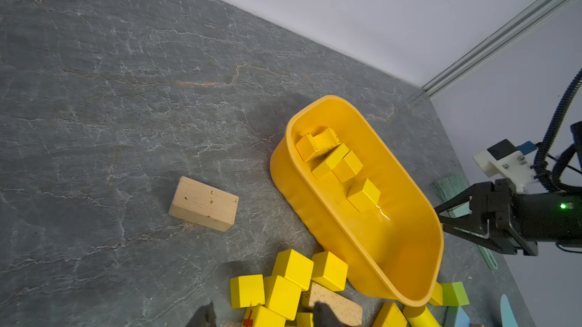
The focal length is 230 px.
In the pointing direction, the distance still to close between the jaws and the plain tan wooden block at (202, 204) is 4.8 inches.
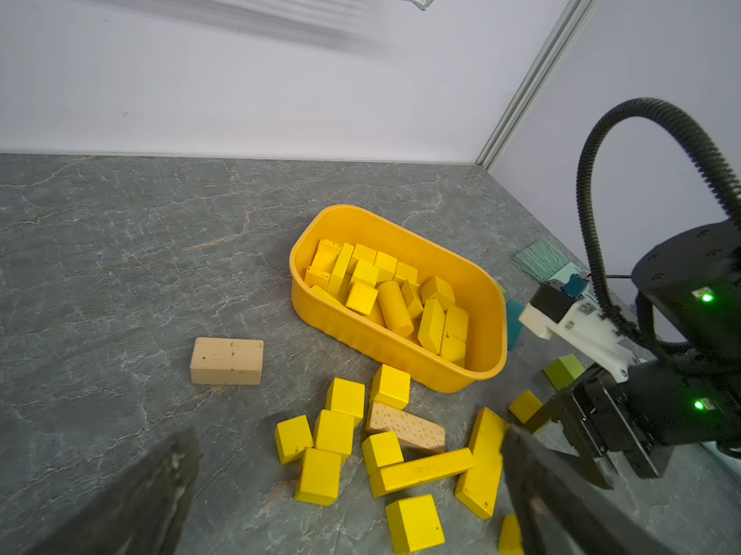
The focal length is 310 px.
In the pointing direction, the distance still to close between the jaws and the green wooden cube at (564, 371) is 9.0 inches.
